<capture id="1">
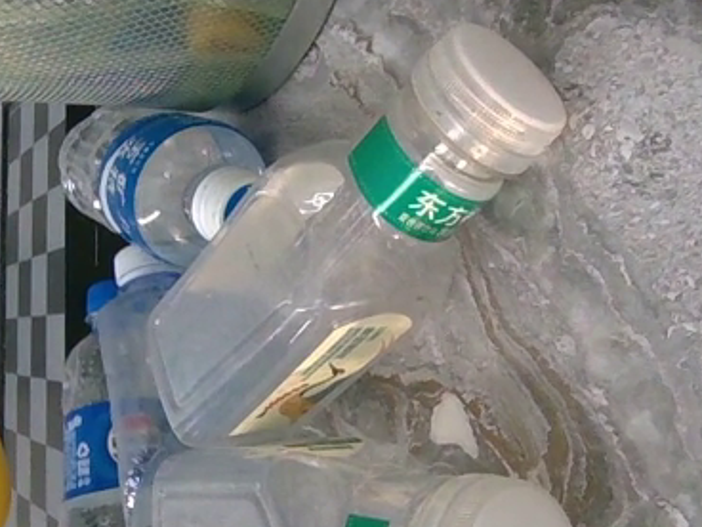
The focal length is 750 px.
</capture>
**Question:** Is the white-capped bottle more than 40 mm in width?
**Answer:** yes

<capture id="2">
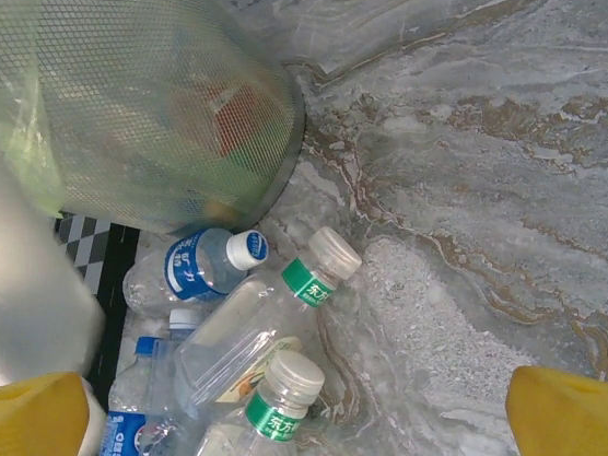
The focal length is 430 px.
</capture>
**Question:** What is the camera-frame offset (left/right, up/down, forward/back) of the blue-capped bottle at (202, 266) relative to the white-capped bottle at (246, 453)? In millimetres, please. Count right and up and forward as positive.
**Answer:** -45, 118, 75

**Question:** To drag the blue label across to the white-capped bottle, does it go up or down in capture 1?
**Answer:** up

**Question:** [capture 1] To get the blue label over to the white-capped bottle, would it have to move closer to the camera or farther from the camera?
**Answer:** closer

